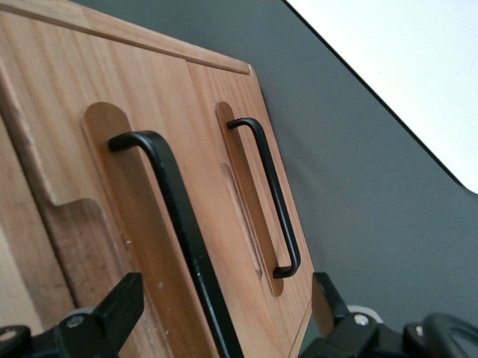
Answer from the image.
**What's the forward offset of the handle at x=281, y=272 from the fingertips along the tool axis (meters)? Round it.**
0.12 meters forward.

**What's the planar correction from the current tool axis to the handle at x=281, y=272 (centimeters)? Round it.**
It's 5 centimeters right and 5 centimeters down in the gripper's frame.

